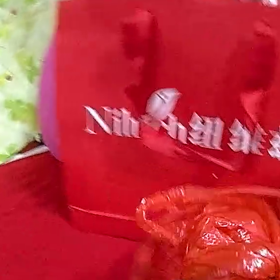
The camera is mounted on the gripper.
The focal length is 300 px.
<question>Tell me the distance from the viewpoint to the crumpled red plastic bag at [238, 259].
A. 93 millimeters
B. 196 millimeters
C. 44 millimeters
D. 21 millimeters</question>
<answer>A. 93 millimeters</answer>
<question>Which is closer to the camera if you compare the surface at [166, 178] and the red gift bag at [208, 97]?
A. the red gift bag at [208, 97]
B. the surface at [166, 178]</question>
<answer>A. the red gift bag at [208, 97]</answer>
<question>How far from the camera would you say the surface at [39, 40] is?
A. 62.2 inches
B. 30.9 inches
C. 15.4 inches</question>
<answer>B. 30.9 inches</answer>
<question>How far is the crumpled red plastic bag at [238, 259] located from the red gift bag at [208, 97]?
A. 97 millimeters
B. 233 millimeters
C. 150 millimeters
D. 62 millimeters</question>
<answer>B. 233 millimeters</answer>
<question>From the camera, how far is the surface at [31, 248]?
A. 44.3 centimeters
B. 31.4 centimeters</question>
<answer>A. 44.3 centimeters</answer>
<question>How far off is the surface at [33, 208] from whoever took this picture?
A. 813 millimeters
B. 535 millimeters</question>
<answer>B. 535 millimeters</answer>
